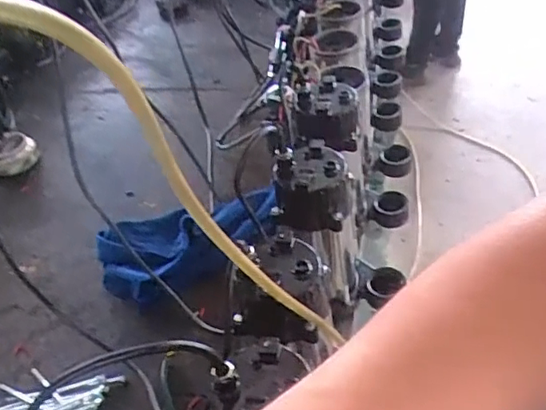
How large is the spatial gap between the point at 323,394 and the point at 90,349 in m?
0.605

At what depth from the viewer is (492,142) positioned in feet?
7.816

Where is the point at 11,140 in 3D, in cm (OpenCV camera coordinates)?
(-52.3, -12.9, 118.5)

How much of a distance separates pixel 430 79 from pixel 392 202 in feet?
6.434

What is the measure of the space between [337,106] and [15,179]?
69.2 cm

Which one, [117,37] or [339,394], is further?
[117,37]

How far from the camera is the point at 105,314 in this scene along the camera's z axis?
86.1cm

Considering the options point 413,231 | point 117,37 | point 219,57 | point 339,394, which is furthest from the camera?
point 413,231

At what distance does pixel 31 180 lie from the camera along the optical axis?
114.6 centimetres

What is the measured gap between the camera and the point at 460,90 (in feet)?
8.780

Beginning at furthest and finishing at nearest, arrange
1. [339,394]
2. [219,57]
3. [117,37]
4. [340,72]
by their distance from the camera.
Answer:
[117,37], [219,57], [340,72], [339,394]

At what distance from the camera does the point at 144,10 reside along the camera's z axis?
5.576 ft

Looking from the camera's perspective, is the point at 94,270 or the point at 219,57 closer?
the point at 94,270

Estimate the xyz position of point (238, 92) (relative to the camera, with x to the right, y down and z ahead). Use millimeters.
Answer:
(-76, -250, 1298)

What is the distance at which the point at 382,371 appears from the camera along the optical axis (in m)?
0.286

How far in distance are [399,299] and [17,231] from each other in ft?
3.049

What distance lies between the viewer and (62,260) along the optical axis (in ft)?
3.362

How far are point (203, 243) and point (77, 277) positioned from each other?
0.257m

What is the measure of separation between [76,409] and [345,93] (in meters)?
0.536

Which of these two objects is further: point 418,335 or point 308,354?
point 308,354

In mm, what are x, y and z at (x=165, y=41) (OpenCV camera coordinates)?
(-290, -443, 1589)

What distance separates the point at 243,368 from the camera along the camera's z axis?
0.495 meters

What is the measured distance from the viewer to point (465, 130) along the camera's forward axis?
246.6 centimetres
